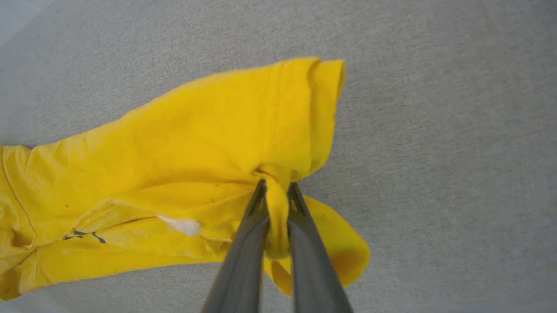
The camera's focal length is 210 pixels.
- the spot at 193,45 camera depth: 18.4 cm
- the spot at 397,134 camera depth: 13.9 cm
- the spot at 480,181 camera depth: 12.5 cm
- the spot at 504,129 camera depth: 12.2 cm
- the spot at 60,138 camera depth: 22.2 cm
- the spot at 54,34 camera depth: 26.9 cm
